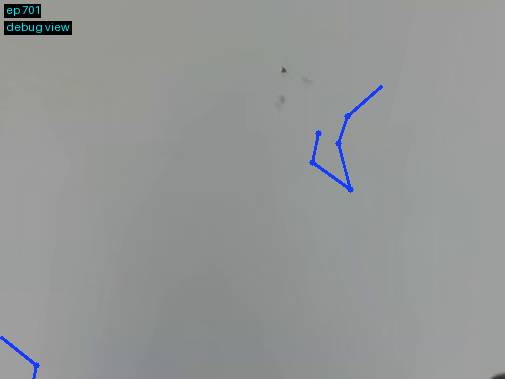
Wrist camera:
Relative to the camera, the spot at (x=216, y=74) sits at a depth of 57 centimetres.
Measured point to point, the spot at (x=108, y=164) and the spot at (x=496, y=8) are 25 centimetres apart.
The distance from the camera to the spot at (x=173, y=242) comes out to 52 centimetres.
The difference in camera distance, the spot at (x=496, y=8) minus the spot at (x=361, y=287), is 8 centimetres.
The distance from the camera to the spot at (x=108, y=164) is 54 centimetres.
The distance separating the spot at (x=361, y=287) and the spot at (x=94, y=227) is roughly 15 centimetres.
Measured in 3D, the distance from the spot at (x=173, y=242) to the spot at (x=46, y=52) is 15 centimetres.
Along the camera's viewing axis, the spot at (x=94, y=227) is 52 centimetres out.
